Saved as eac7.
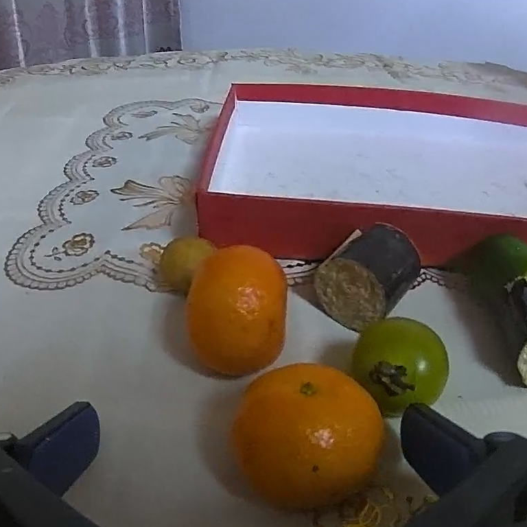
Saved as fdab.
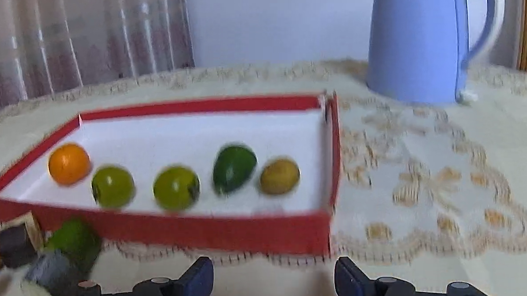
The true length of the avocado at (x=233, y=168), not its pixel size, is 4.2 cm.
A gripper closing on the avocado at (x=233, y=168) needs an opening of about 3.0 cm.
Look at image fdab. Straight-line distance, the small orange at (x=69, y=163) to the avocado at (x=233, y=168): 16.3 cm.
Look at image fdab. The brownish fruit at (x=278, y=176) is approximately 2.9 cm in width.
